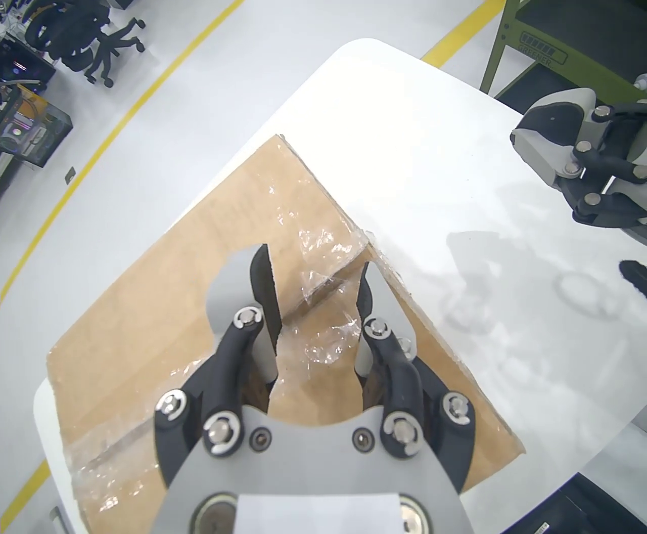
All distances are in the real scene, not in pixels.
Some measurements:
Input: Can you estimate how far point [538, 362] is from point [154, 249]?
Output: 39.4cm
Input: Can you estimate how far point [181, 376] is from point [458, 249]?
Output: 30.9cm
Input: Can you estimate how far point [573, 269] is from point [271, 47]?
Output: 169.9cm
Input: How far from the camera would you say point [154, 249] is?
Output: 20.2cm
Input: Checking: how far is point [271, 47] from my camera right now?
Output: 128.5cm
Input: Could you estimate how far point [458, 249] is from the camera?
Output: 28.7cm
